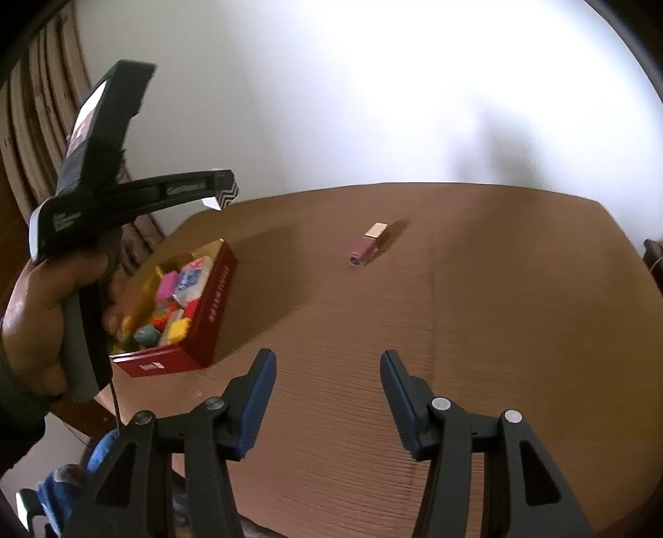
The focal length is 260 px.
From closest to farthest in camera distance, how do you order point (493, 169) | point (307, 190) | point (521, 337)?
point (521, 337)
point (493, 169)
point (307, 190)

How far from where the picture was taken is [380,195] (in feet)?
1.626

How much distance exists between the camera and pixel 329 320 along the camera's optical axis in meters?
0.300

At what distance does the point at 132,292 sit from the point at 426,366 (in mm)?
669

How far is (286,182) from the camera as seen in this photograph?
24.31 inches

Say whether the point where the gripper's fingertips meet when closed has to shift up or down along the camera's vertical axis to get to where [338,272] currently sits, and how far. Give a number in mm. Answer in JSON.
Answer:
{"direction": "up", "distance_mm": 56}

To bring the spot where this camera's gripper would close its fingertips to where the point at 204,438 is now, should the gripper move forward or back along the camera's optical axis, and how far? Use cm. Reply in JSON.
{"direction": "back", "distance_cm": 7.1}

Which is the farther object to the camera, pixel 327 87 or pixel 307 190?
pixel 307 190

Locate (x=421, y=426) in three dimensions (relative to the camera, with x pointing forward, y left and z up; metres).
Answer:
(0.067, -0.029, -0.044)

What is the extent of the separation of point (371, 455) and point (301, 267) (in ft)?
0.920

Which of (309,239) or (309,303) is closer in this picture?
(309,303)

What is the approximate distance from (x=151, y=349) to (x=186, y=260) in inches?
9.44

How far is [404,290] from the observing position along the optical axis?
0.984 feet

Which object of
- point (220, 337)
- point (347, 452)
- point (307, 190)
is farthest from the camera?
point (307, 190)

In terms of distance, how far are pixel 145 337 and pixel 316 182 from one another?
19.94 inches

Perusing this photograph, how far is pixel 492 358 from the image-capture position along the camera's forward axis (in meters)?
0.204

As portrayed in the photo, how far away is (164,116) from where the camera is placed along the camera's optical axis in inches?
21.23

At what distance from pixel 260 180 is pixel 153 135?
471 mm

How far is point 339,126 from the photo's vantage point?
477 millimetres

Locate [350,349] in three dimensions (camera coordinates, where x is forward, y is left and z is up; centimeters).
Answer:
(26.2, -2.4, -6.6)

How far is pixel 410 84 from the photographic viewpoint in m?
0.361

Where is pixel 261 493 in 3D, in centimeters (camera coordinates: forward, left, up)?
(16.9, 6.0, -18.7)

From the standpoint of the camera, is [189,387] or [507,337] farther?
[189,387]

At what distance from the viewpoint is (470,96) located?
331 millimetres

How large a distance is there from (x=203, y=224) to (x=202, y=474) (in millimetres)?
748

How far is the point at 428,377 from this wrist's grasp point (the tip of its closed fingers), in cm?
13.5

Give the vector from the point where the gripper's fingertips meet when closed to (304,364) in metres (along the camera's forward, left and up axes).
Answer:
(0.134, 0.026, -0.047)
